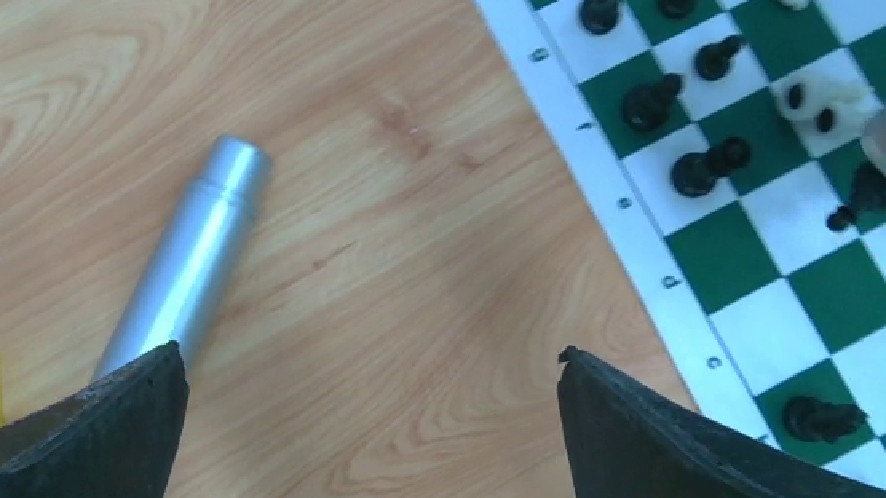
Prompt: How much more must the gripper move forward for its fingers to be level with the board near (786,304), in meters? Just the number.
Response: 0.091

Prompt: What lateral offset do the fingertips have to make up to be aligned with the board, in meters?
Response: right by 0.169

